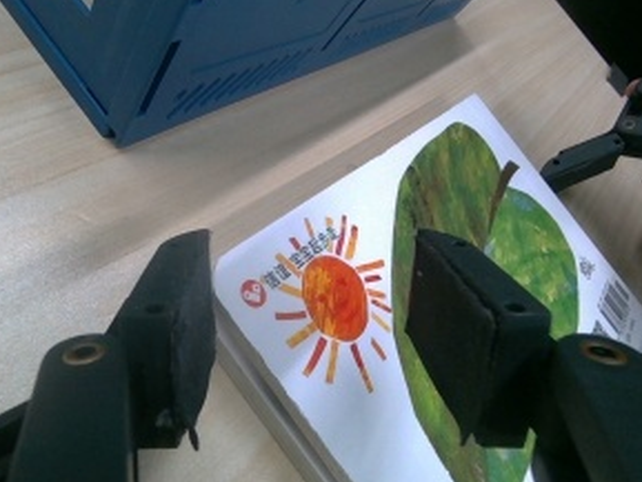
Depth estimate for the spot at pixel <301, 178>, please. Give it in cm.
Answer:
16.3 centimetres
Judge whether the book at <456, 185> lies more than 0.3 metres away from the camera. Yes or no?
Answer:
no
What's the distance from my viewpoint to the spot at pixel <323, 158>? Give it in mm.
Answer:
174 millimetres
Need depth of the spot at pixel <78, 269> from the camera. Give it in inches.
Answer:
4.2 inches
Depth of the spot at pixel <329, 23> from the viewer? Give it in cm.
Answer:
15.5 centimetres
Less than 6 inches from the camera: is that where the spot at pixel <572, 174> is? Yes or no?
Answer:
no
